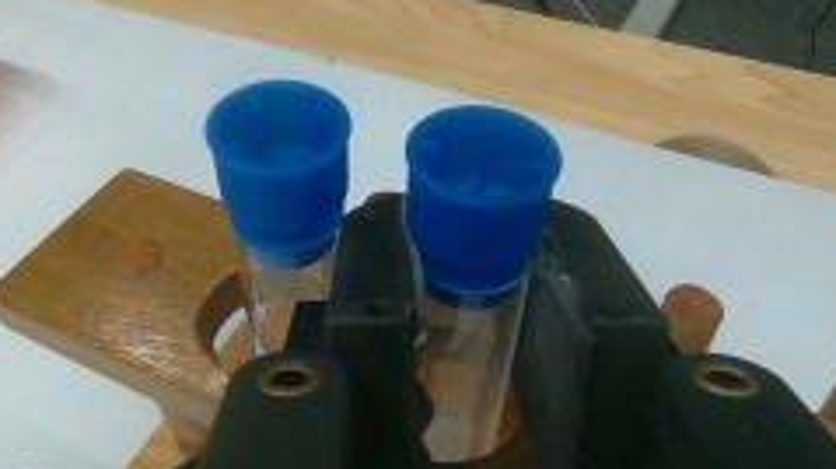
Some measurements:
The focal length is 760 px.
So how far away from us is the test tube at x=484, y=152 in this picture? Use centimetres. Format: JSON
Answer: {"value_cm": 7.0}
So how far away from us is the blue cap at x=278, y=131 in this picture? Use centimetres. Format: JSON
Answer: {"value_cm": 7.6}
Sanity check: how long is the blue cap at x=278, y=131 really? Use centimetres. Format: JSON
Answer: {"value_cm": 1.9}
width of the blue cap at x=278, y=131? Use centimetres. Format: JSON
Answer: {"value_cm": 1.2}
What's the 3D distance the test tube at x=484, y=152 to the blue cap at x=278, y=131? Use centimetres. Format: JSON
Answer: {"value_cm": 2.1}
